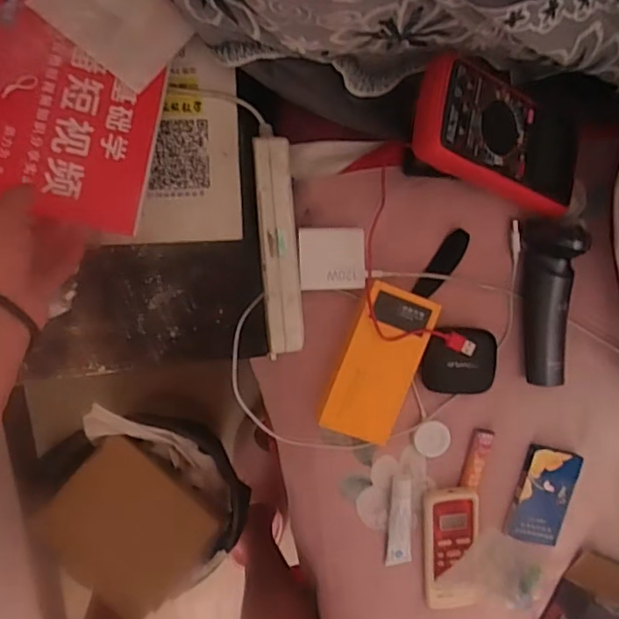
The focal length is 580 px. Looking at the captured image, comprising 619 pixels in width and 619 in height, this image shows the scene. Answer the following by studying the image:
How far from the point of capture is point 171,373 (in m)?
1.03

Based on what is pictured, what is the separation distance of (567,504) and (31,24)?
26.13 inches

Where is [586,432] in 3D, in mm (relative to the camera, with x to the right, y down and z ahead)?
(293, 130, 608)

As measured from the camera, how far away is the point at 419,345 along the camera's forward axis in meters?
0.54

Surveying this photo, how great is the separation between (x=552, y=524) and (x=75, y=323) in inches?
20.47

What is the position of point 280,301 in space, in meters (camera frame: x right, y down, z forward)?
(-0.025, -0.007, 0.498)

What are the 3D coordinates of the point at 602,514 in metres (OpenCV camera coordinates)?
(0.316, 0.220, 0.619)

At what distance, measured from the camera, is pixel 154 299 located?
540 mm

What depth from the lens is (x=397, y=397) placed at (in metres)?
0.55

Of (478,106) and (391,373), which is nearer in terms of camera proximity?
(478,106)

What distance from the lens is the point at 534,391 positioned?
1.932ft

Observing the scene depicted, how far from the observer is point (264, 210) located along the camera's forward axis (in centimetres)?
49.6

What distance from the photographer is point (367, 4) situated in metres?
0.38

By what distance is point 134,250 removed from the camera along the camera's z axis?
20.96 inches

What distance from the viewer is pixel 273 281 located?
0.50 metres

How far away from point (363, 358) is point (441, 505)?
182mm

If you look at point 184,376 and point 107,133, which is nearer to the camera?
point 107,133

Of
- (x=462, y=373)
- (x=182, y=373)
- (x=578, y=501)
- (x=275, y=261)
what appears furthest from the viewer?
(x=182, y=373)

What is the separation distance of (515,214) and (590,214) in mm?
80

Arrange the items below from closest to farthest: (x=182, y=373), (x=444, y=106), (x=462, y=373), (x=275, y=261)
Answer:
(x=444, y=106), (x=275, y=261), (x=462, y=373), (x=182, y=373)

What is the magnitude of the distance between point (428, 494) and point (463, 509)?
3.8 cm

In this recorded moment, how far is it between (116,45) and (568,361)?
51.5 centimetres

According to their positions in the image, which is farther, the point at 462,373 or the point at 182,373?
the point at 182,373
